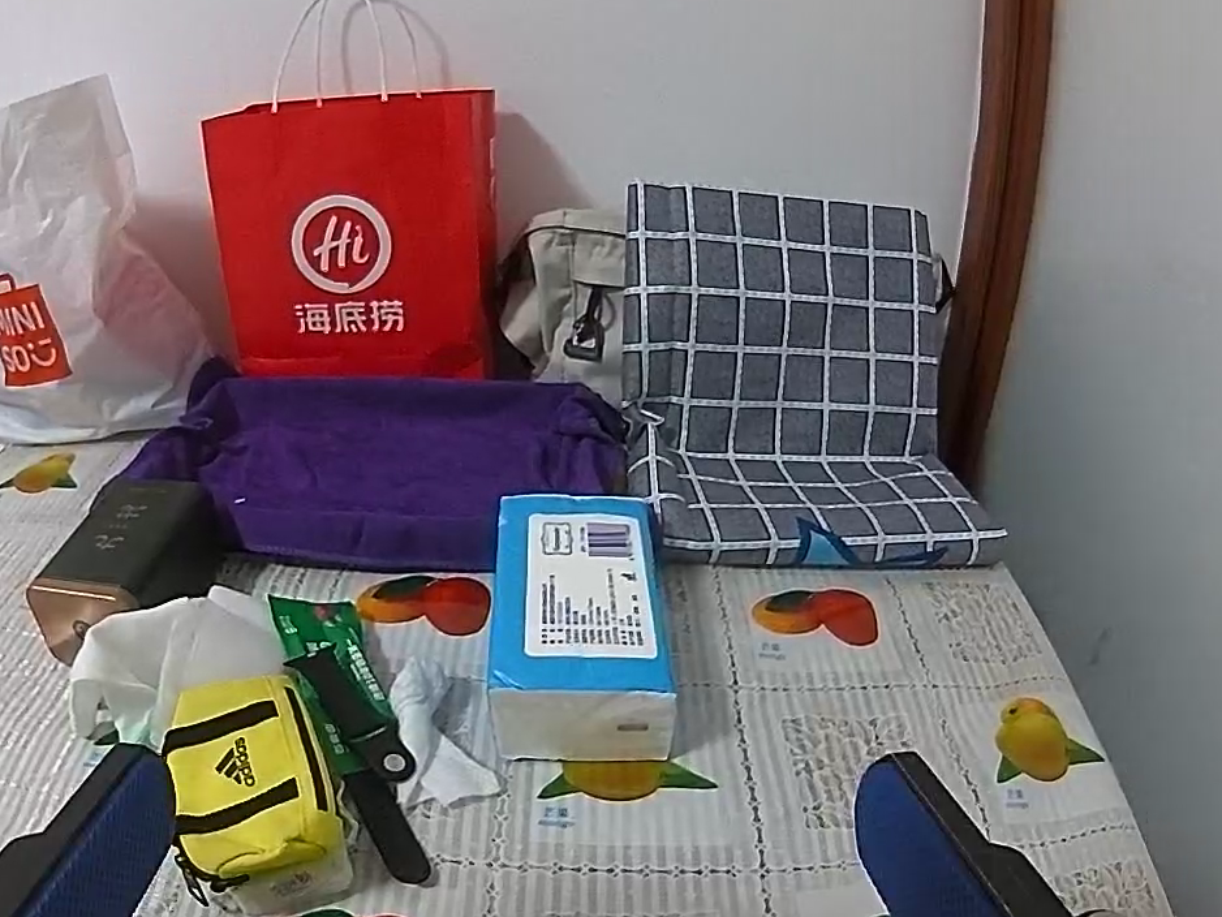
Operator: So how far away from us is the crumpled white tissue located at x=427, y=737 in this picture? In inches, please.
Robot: 15.5 in
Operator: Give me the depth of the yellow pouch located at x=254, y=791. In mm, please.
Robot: 325 mm
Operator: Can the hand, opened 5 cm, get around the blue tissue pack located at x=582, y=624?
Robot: no
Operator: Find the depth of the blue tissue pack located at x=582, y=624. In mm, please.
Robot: 393 mm
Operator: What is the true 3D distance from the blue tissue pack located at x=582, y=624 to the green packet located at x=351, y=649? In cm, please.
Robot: 13.5 cm
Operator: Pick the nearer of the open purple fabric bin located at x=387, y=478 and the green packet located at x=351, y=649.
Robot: the green packet
